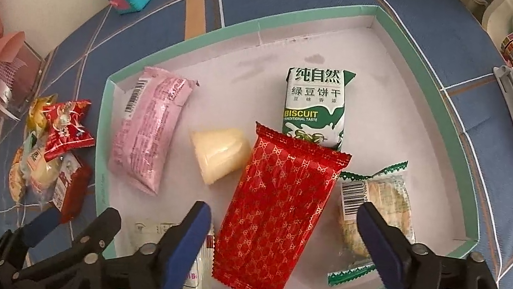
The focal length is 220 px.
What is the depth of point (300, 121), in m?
0.14
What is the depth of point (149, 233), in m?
0.13
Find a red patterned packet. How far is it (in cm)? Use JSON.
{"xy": [288, 179], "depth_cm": 12.9}
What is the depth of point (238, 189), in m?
0.14
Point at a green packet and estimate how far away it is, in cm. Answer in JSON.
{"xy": [314, 109], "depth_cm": 14.4}
